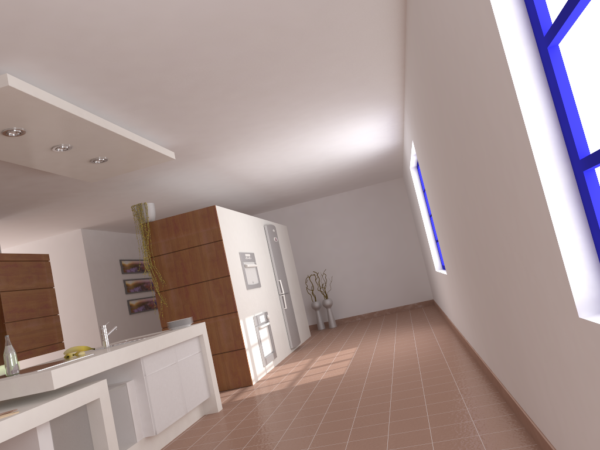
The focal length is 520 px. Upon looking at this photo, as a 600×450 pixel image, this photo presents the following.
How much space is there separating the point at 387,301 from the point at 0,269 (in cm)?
662

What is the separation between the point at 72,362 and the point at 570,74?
2.81m

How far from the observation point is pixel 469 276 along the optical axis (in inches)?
137

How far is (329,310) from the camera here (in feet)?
32.1

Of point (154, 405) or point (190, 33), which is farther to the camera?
point (154, 405)

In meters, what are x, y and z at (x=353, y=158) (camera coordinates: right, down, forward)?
(0.75, -0.94, 7.36)

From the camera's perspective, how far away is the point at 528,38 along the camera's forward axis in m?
1.42

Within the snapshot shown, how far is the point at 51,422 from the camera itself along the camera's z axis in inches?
110

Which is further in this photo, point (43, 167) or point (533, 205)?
point (43, 167)

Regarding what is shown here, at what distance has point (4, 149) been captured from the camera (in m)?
3.76

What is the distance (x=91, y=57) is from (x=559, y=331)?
9.16 feet

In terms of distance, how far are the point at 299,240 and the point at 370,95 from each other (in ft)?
19.0

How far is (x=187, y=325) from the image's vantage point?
15.0 ft

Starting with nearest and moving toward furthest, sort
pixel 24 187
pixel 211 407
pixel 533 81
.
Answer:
pixel 533 81 < pixel 211 407 < pixel 24 187

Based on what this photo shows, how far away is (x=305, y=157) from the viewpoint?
665cm

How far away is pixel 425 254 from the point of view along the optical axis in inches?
345

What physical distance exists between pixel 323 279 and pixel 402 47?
267 inches

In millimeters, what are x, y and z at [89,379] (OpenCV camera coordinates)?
(-1513, 1109, 3731)

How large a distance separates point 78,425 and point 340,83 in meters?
3.15

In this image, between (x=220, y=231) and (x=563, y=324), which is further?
(x=220, y=231)

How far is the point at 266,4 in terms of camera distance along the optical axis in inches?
114

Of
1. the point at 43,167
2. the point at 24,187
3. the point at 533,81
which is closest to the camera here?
the point at 533,81

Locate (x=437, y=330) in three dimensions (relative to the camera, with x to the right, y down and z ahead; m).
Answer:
(1.71, 1.32, 6.47)
